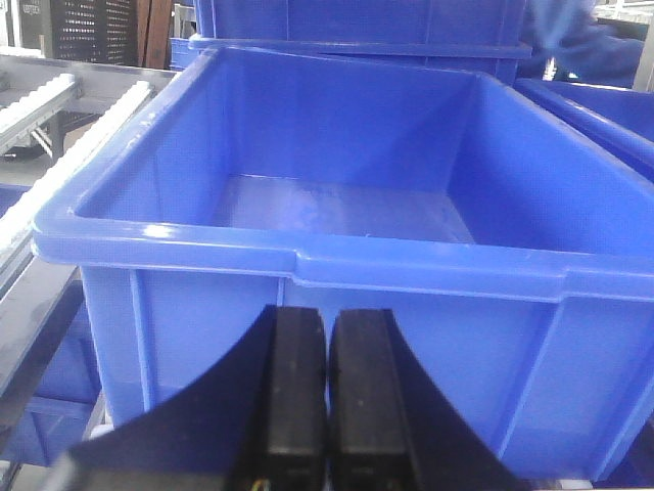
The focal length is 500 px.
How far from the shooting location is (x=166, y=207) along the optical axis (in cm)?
38.1

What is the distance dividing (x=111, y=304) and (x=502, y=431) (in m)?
0.228

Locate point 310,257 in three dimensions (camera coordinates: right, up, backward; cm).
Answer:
(-0.1, -1.5, -22.0)

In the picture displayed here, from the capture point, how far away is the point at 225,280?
0.243 metres

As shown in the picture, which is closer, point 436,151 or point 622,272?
point 622,272

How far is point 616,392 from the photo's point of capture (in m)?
0.288

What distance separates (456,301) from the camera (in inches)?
9.76

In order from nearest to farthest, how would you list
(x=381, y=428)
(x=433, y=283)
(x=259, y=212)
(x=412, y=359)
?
(x=381, y=428)
(x=412, y=359)
(x=433, y=283)
(x=259, y=212)

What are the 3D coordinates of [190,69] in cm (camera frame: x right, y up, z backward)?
(-12.2, 15.3, -50.9)

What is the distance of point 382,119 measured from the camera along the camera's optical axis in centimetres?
65.8

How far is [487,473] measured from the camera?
0.217ft

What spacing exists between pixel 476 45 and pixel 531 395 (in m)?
0.510

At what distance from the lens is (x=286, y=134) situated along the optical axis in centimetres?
66.1

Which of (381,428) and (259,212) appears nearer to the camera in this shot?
(381,428)

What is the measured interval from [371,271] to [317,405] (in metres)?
0.139

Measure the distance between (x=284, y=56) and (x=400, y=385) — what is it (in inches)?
22.86

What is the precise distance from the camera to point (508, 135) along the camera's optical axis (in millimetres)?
529

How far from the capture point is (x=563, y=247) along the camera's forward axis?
1.346 feet

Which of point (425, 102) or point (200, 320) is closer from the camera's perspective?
point (200, 320)

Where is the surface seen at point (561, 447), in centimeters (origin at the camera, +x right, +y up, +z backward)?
(15.2, -13.8, -31.4)

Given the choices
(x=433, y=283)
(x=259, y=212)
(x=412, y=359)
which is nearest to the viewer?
(x=412, y=359)

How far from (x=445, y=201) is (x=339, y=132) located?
168 mm

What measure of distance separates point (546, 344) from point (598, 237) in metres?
0.148
